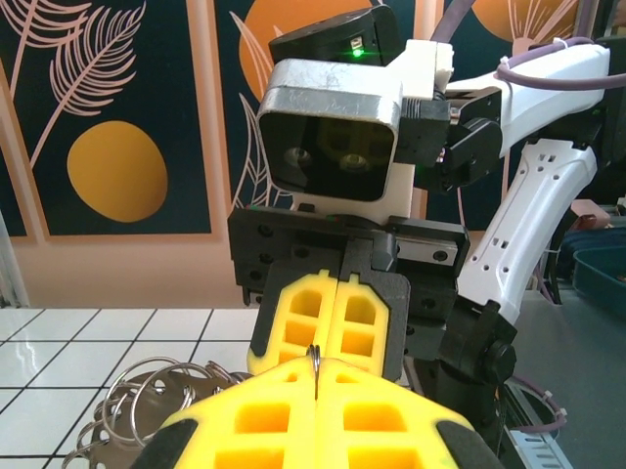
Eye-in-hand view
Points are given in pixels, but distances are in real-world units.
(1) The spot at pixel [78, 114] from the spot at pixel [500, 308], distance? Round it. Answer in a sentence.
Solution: In the real scene, the spot at pixel [78, 114] and the spot at pixel [500, 308] are separated by 27 inches, point to point.
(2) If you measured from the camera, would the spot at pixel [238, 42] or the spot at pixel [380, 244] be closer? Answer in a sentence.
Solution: Of the spot at pixel [238, 42] and the spot at pixel [380, 244], the shallower in depth is the spot at pixel [380, 244].
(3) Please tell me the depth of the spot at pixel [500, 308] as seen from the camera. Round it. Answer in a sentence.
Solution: The spot at pixel [500, 308] lies at roughly 14 inches from the camera.
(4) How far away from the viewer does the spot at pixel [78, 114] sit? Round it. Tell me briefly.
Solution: The spot at pixel [78, 114] sits 25 inches from the camera.
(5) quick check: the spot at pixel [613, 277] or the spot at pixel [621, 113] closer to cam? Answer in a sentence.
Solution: Comparing the spot at pixel [613, 277] and the spot at pixel [621, 113], the smaller distance from the camera belongs to the spot at pixel [621, 113].
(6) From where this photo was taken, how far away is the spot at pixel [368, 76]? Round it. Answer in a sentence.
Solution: From the viewpoint of this photo, the spot at pixel [368, 76] is 5 inches away.
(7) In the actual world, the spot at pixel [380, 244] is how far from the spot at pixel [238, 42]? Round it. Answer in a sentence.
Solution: In the real scene, the spot at pixel [380, 244] and the spot at pixel [238, 42] are separated by 22 inches, point to point.
